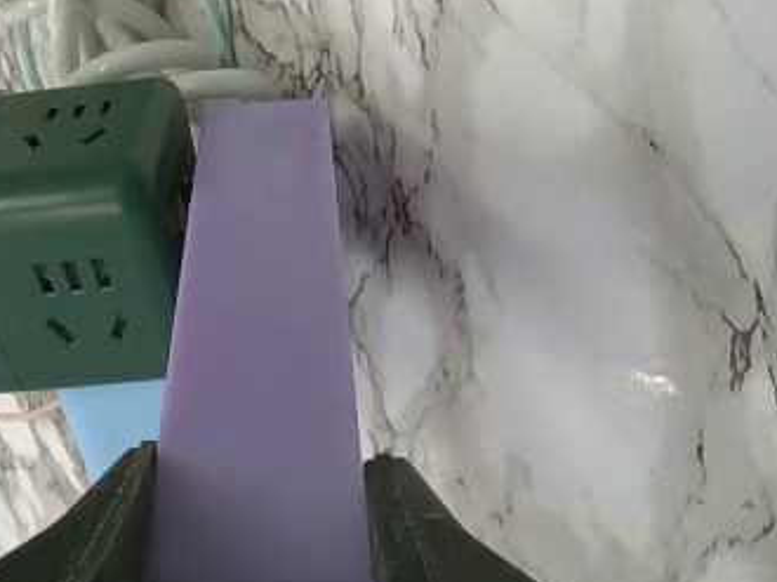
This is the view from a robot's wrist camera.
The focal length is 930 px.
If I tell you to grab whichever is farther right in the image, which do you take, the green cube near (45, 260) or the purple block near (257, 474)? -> the purple block
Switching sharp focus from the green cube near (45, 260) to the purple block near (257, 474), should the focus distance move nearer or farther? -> nearer
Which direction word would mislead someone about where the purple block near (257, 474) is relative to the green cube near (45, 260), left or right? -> left
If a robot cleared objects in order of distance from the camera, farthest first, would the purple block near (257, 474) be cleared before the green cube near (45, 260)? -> no
